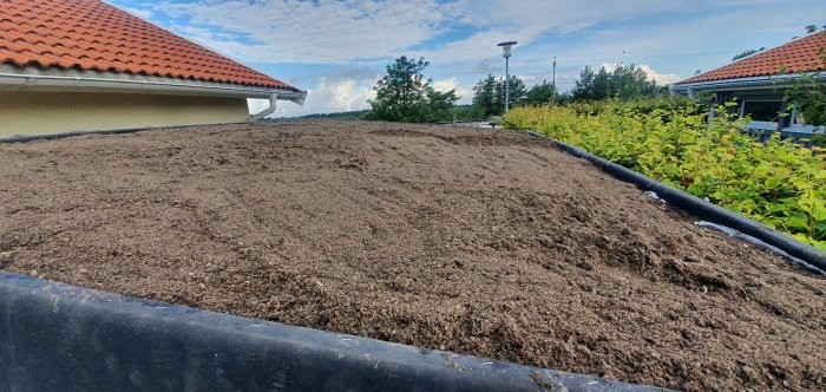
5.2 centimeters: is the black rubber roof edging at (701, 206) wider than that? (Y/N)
Y
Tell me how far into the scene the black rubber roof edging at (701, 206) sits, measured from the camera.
About 371.3 centimeters
